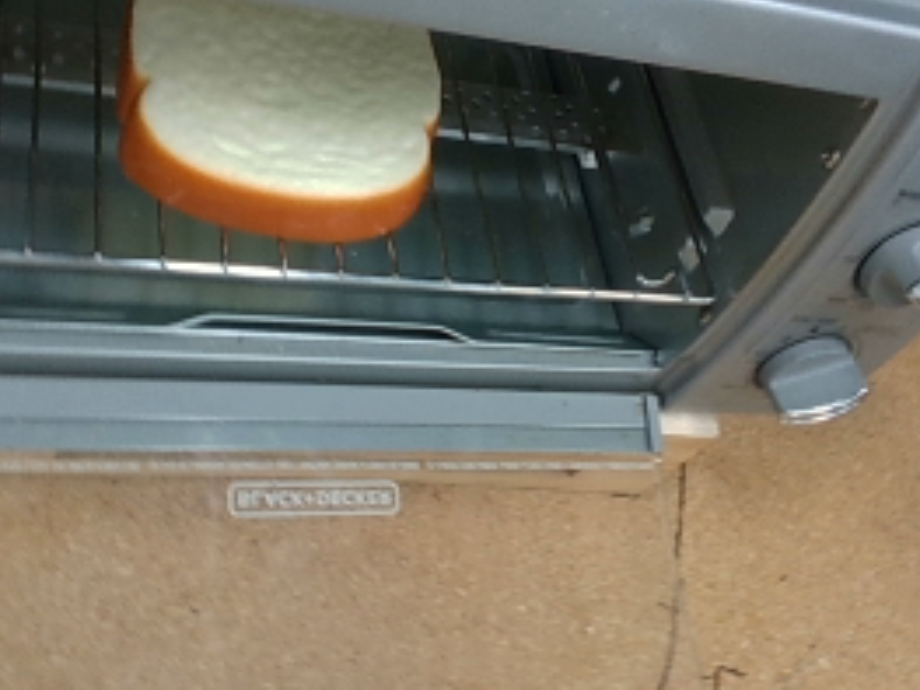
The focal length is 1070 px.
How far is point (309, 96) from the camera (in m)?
0.333
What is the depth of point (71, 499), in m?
0.395
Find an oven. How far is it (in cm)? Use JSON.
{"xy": [694, 204], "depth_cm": 40.6}
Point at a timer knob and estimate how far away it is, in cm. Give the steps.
Position in the image: (813, 380)
Endpoints: (773, 401), (855, 360)
Size in pixels = √((855 − 773)² + (401 − 360)²) = 92 px
Real size ≈ 3.5 cm
Distance = focal length × real size / size in pixels = 1070 × 3.5 / 92 = 40.7 cm
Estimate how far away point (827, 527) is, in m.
0.523
